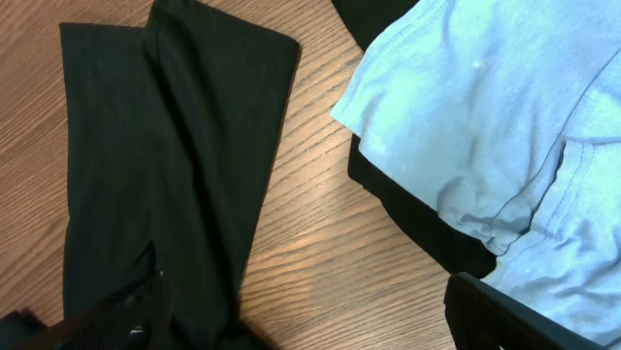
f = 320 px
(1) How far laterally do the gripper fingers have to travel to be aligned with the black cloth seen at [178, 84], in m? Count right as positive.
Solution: -0.117
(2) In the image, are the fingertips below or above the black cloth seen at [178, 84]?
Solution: Below
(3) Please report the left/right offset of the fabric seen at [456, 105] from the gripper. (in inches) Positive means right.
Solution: 3.9
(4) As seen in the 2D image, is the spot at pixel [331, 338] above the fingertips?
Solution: Nope
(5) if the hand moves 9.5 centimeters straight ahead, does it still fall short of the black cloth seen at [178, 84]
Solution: Yep
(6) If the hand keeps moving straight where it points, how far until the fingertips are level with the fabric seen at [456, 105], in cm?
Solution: 13.9
